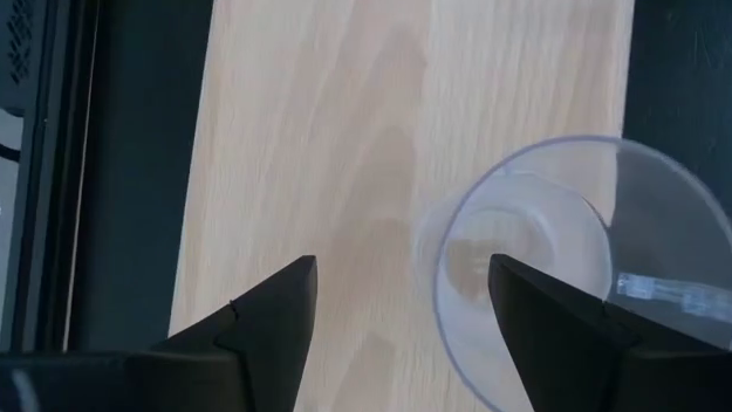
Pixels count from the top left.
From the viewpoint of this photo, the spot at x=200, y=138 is 19 centimeters away.
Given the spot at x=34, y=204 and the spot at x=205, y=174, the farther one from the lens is the spot at x=34, y=204.
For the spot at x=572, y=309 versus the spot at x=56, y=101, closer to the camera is the spot at x=572, y=309.
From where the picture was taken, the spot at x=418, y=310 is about 18 centimeters away.
